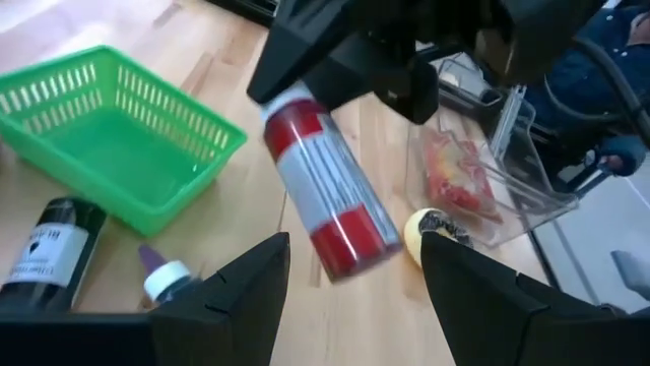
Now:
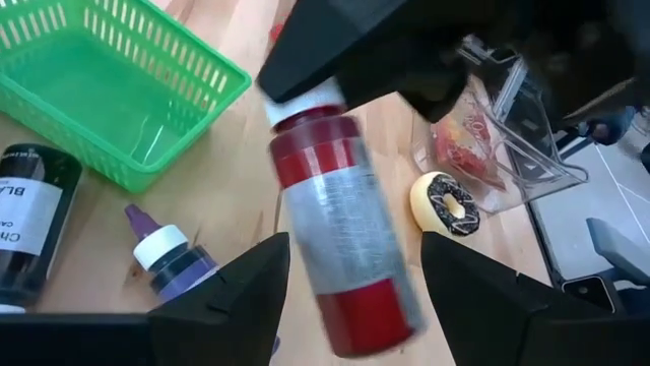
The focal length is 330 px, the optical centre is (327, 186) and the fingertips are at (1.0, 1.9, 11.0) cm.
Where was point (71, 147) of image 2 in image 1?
[98, 199]
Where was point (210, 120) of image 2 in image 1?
[214, 167]
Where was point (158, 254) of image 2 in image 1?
[165, 285]
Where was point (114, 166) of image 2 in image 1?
[131, 212]
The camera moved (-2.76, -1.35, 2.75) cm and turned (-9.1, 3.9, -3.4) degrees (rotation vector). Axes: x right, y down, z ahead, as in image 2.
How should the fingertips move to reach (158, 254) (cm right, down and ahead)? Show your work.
Match in image 1: (165, 285)
Lens distortion: small
Without the rotation = (165, 285) rotated by (9.1, -3.9, 3.4) degrees = (138, 222)
Shift in y = 222 - 254 = -32 px
Pixels from centre = 222 - 186 = 36 px
Depth = (focal length * move down - pixels from centre * move ahead) / shift = (330 * (-1.35) - 36 * 2.75) / (-32) = (-445.5 - 99) / (-32) = -544.5 / (-32) = 17.0 cm
Right of the camera = (x - centre x) * depth / focal length = (158 - 327) * 17.0 / 330 = -8.7 cm
Down from the camera = (y - centre y) * depth / focal length = (254 - 186) * 17.0 / 330 = 3.5 cm
From the fingertips = (right, down, depth) - fingertips = (-8.7, 3.5, 17.0) - (1.0, 1.9, 11.0) = (-9.7, 1.6, 6.0) cm
Would the fingertips close on that exact spot? no
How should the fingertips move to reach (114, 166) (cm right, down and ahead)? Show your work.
Match in image 1: (131, 212)
Lens distortion: small
Without the rotation = (131, 212) rotated by (9.1, -3.9, 3.4) degrees = (99, 147)
Shift in y = 147 - 166 = -19 px
Pixels from centre = 147 - 186 = -39 px
Depth = (focal length * move down - pixels from centre * move ahead) / shift = (330 * (-1.35) - (-39) * 2.75) / (-19) = (-445.5 - (-107.25)) / (-19) = -338.25 / (-19) = 17.8 cm
Right of the camera ~ -11.7 cm
Down from the camera ~ -1.1 cm
From the fingertips = (right, down, depth) - fingertips = (-11.7, -1.1, 17.8) - (1.0, 1.9, 11.0) = (-12.7, -3.0, 6.8) cm
Would the fingertips close on that exact spot? no
